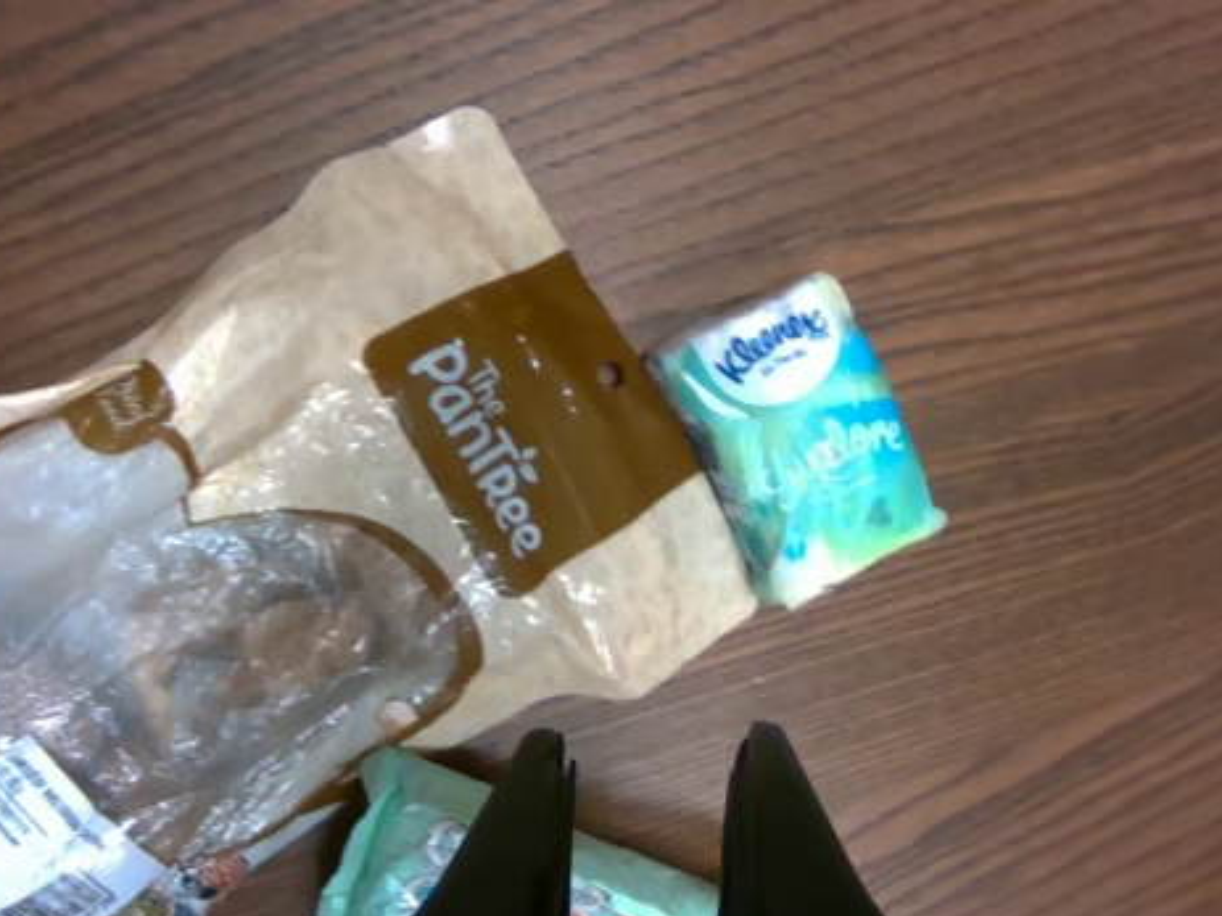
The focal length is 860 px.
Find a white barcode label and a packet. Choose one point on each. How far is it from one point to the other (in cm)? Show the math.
White barcode label: pixel (43, 869), depth ≈ 19.0 cm
Packet: pixel (230, 563), depth ≈ 19.5 cm
Difference across the image ≈ 8.0 cm
Depth difference = 19.5 - 19.0 = 0.5 cm
Straight-line distance = sqrt(difference across the image^2 + depth difference^2) = sqrt(8.0^2 + 0.5^2) = 8.0 cm
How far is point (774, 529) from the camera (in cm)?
21.2
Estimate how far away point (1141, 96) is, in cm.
24.6
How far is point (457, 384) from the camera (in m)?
0.198
